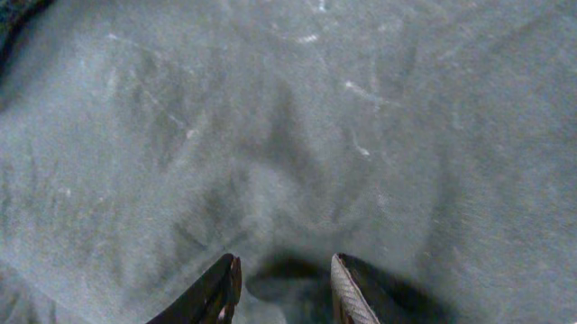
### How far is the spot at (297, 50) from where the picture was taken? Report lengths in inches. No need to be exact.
Its depth is about 5 inches.

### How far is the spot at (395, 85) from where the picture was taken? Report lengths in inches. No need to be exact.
Its depth is about 5 inches.

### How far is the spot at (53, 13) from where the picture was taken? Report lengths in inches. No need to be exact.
Its depth is about 7 inches.

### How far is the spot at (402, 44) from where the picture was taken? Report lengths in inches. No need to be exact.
Its depth is about 5 inches.

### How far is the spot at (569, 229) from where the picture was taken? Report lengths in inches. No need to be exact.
Its depth is about 4 inches.

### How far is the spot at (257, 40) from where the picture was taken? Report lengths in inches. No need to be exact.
Its depth is about 5 inches.

